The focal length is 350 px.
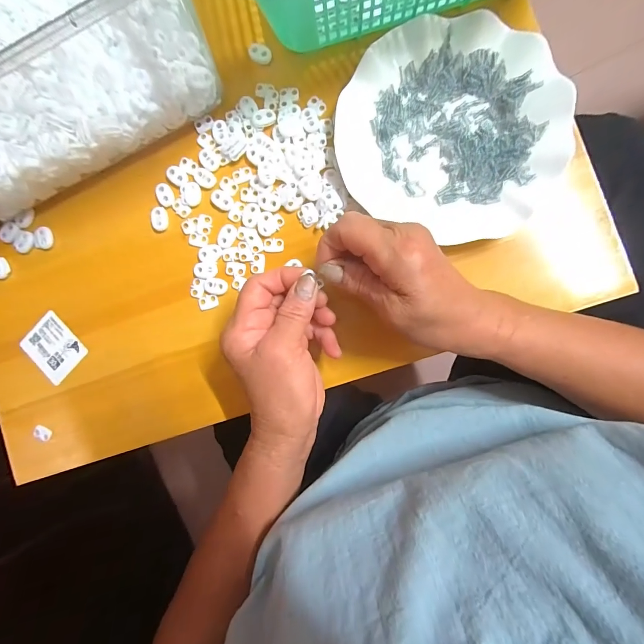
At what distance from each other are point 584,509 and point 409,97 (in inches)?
12.62

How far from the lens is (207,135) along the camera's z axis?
1.081ft

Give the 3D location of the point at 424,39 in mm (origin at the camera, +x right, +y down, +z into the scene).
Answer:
(86, -237, 291)

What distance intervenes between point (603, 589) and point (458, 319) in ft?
0.463

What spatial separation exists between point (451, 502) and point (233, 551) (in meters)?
0.169

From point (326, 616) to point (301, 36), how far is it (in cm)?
41.1

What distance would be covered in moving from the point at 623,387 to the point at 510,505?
0.424 ft

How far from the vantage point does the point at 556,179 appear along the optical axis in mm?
271

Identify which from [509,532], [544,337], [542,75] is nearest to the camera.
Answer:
[509,532]

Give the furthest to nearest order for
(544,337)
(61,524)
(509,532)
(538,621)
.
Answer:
(61,524) → (544,337) → (509,532) → (538,621)

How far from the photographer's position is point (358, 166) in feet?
0.984

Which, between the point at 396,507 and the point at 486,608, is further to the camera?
the point at 396,507

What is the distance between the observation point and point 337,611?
0.597ft

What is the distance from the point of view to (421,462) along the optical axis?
0.852 ft

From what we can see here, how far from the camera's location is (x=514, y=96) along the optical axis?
0.285 metres

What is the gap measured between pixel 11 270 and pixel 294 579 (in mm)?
392

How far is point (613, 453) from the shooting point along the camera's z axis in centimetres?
19.2

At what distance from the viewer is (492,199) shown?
11.31 inches

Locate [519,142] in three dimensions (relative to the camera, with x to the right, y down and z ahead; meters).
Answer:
(0.163, -0.147, 0.286)

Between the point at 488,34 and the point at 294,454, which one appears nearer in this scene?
the point at 294,454

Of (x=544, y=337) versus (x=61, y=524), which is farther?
(x=61, y=524)

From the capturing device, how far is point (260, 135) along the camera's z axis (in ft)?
1.054

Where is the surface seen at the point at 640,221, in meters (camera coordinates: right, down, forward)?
(0.725, -0.229, 0.791)
